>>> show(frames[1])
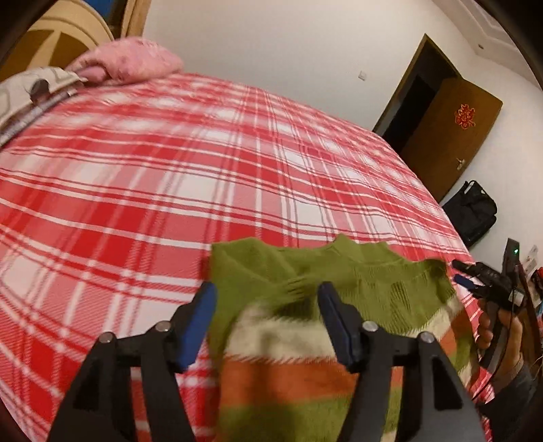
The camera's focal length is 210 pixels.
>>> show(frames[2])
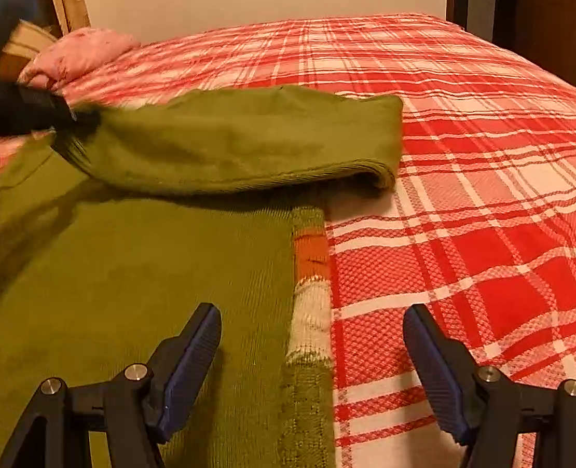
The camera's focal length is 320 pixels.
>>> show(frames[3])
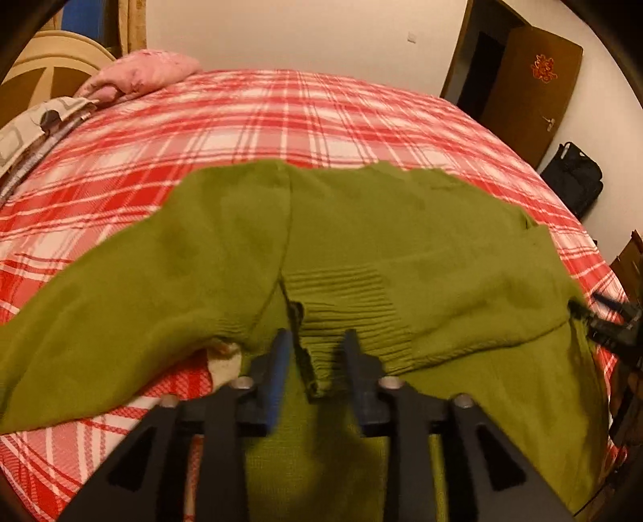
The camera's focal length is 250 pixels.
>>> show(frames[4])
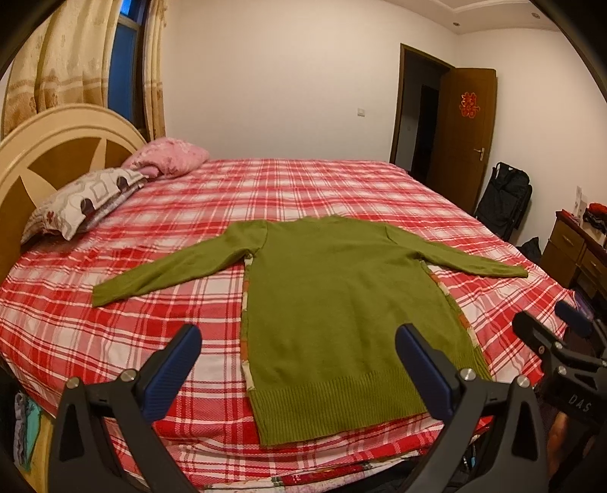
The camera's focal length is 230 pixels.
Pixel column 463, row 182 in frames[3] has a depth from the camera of 267 millimeters.
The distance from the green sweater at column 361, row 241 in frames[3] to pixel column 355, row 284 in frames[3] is 46 millimeters.
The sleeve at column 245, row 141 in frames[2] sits 218 millimeters from the camera.
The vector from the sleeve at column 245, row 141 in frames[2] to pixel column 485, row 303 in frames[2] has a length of 182 millimeters.
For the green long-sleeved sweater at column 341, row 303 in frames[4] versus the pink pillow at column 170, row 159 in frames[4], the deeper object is the pink pillow.
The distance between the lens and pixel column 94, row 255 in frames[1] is 137 millimeters.
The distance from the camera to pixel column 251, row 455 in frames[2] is 95 millimeters.
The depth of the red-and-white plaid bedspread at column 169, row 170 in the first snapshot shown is 243 millimeters.
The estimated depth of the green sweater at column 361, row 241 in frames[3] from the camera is 181 millimeters.
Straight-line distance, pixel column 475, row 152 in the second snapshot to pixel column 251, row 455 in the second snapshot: 262 millimeters.
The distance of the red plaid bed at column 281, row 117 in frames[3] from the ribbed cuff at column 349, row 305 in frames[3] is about 342 millimeters.
